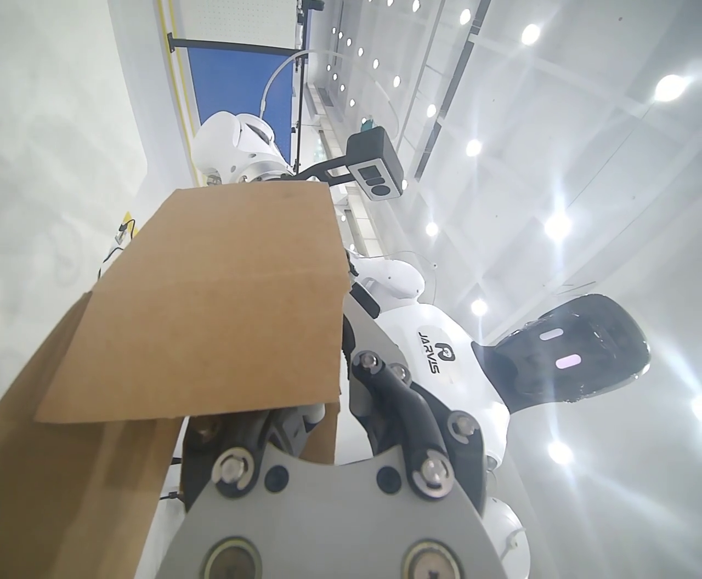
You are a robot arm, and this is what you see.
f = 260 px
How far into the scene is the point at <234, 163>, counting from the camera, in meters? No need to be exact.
0.26

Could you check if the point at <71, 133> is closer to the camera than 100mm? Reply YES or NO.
NO

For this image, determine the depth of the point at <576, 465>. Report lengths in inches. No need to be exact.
126

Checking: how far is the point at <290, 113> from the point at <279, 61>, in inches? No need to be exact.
18

